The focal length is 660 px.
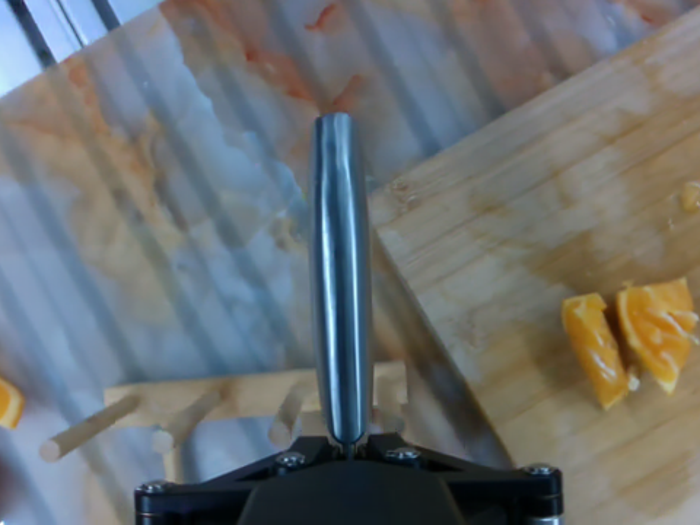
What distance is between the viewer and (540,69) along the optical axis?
0.35 m

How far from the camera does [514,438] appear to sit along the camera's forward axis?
335 millimetres

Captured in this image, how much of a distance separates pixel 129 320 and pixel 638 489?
0.28m

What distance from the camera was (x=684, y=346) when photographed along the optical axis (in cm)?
31.1

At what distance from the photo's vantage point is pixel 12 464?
1.134 feet

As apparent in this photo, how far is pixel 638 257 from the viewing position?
33.6 centimetres

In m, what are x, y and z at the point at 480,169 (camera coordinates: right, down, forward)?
(0.067, -0.047, 0.337)

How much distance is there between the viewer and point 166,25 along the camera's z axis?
35.5 centimetres

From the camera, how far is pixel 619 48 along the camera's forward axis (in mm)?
356

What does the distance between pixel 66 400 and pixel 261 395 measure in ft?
0.34

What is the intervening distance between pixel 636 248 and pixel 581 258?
0.03m

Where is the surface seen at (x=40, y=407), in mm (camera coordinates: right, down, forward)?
(-163, 76, 347)

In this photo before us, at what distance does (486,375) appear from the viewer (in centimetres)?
33.4

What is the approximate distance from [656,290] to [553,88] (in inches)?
4.50

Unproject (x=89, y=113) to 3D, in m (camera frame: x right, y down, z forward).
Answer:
(-0.138, -0.079, 0.353)

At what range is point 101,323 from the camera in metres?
0.35

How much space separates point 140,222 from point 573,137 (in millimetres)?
230

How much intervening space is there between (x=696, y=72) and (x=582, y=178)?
0.265ft
